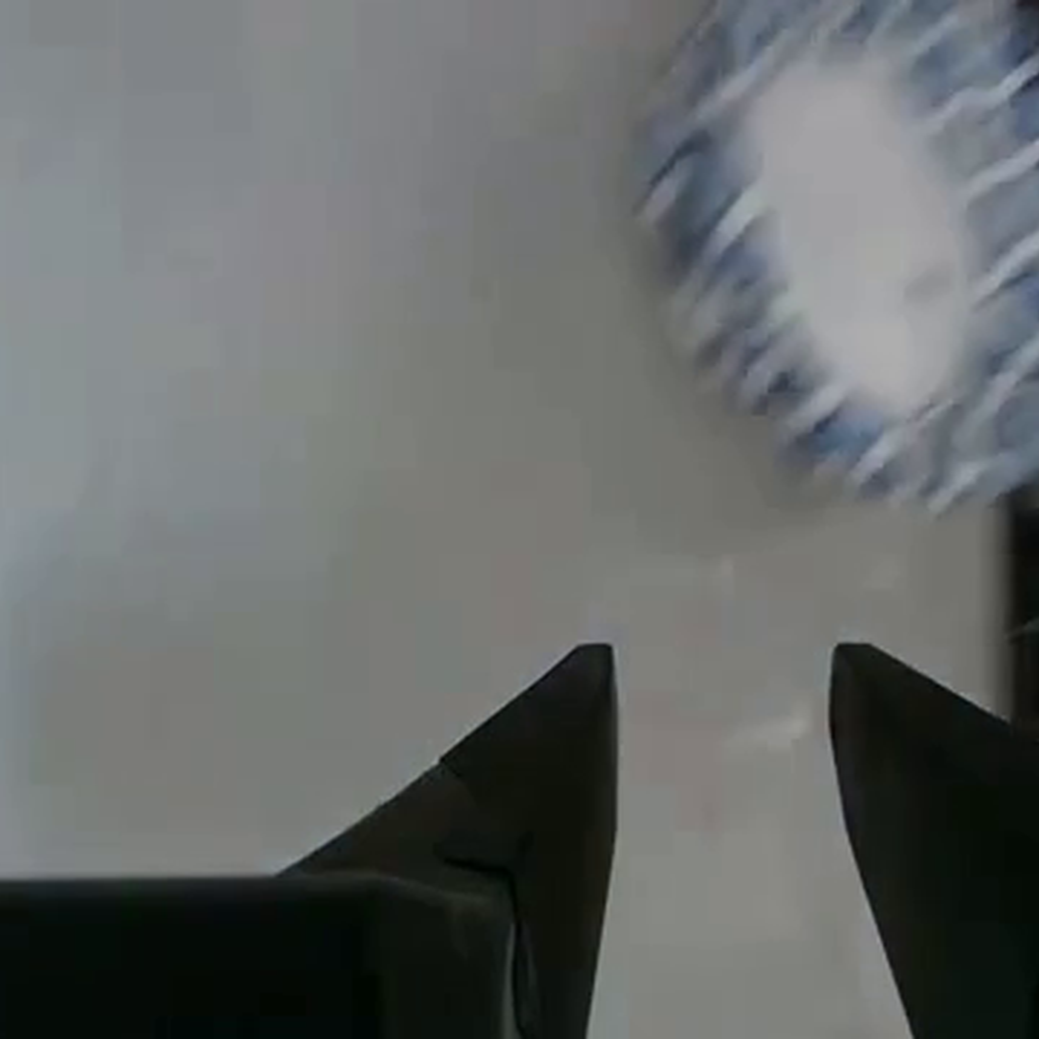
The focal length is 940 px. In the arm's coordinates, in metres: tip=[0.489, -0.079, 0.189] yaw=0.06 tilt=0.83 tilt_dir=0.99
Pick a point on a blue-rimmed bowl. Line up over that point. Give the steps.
Blue-rimmed bowl: pixel (890, 246)
Spot straight below the gripper: (340, 751)
Gap right in the picture: about 0.174 m
Gap up in the picture: about 0.186 m
Picture right, in the arm's axes = (cos(yaw), sin(yaw)) = (cos(0.06), sin(0.06)) = (0.998, 0.060)
Picture up, in the arm's axes = (-sin(yaw), cos(yaw)) = (-0.060, 0.998)
Move = gap right * picture right + gap up * picture up = 0.174 * (0.998, 0.060) + 0.186 * (-0.060, 0.998) = (0.162, 0.196) m
New position = tip + move = (0.489, -0.079) + (0.162, 0.196) = (0.651, 0.117) m
Length of the move = sqrt(0.162^2 + 0.196^2) = 0.254 m
Lined up before moving (within 0.02 m)? 0.254 >= 0.02, so no
